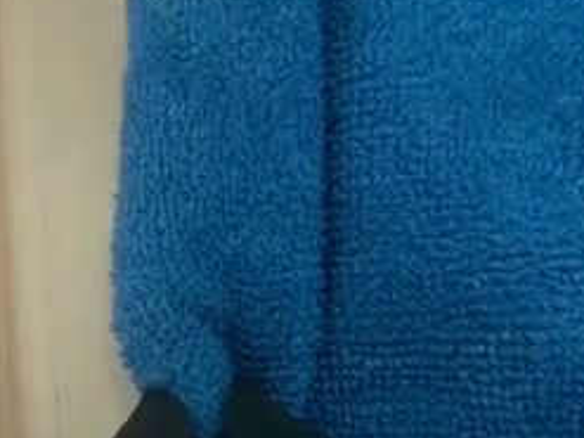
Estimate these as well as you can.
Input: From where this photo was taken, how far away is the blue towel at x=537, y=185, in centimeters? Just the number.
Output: 11.7
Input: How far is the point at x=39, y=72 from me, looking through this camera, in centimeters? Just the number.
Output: 12.9
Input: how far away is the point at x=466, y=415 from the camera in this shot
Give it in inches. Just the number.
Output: 4.2
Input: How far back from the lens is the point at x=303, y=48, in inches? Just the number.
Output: 4.7
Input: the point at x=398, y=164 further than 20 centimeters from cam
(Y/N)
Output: N
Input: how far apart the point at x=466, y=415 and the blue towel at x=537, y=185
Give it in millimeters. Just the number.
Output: 33
